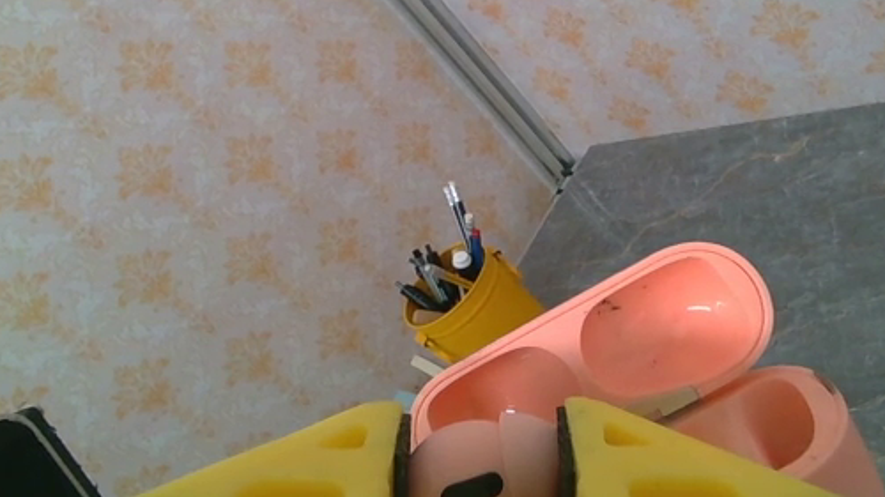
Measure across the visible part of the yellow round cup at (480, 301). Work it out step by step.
True span ≈ 10.5 cm
Opposite edges: (417, 342), (520, 276)
Apparent span = √((520 − 417)² + (342 − 276)²) = 122 px
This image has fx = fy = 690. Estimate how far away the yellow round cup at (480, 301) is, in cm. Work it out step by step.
Depth = focal length × true span / apparent span = 690 × 10.5 / 122 = 59.4 cm
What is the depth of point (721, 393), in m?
0.111
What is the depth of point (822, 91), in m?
0.601
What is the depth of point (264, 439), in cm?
66.0
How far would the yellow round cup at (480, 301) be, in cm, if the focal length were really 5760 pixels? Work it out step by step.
Depth = focal length × true span / apparent span = 5760 × 10.5 / 122 = 495.7 cm
